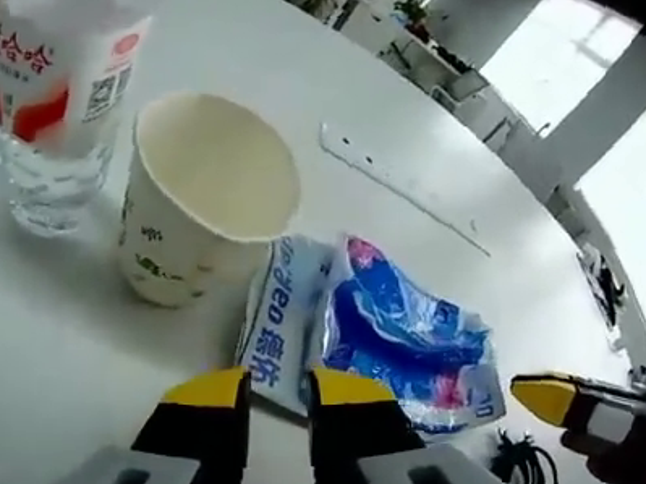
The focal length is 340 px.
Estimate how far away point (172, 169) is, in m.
0.152
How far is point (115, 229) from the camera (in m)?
0.172
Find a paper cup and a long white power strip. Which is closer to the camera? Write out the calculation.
Paper cup: at (212, 191), depth ≈ 16.3 cm
Long white power strip: at (335, 143), depth ≈ 35.8 cm
Compare the depths: 16.3 < 35.8
Closer to the camera: paper cup
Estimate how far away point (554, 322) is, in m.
0.420
